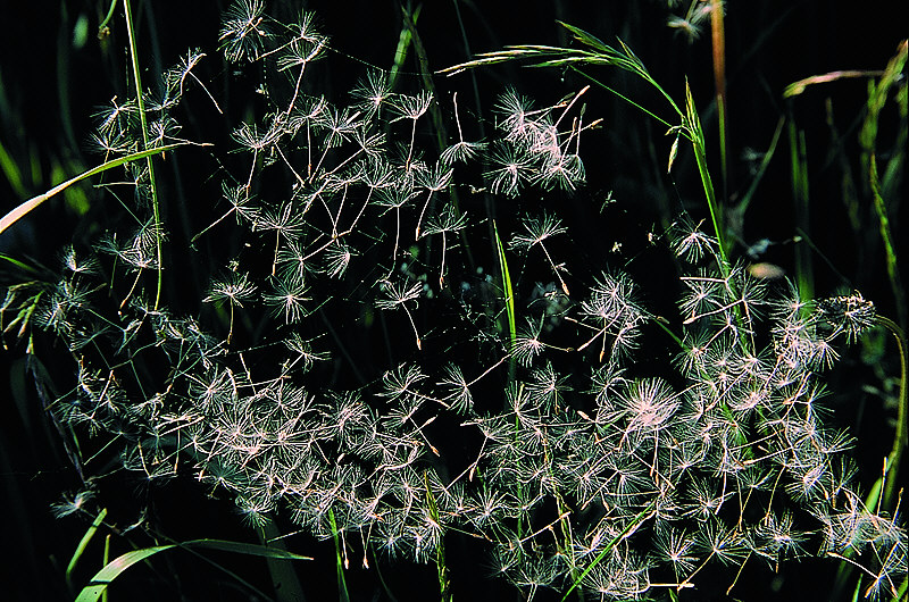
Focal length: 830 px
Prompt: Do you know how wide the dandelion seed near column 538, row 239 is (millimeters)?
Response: 10mm.

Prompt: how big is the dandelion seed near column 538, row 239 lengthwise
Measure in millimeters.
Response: 14mm.

